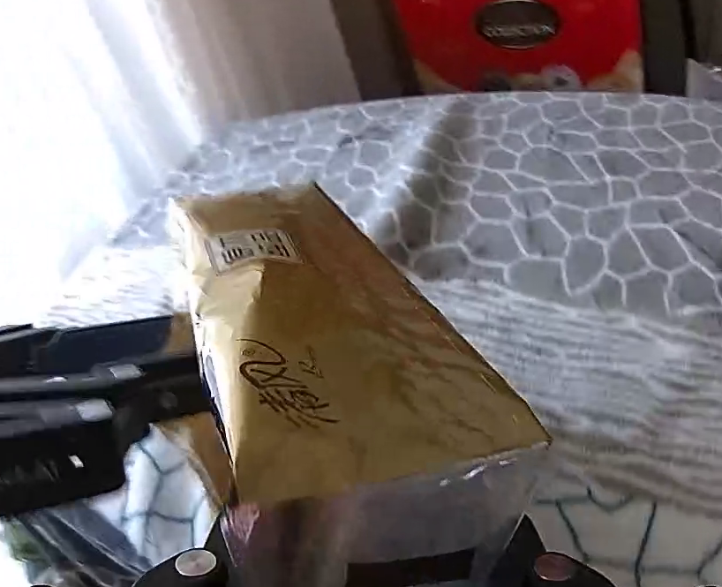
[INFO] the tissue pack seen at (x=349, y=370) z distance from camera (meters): 0.087
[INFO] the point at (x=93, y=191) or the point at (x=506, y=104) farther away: point at (x=93, y=191)
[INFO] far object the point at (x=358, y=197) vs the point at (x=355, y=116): point at (x=355, y=116)
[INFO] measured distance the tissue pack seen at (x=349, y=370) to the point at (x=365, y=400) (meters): 0.008
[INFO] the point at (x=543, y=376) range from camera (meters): 0.201
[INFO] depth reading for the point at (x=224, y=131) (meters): 0.520
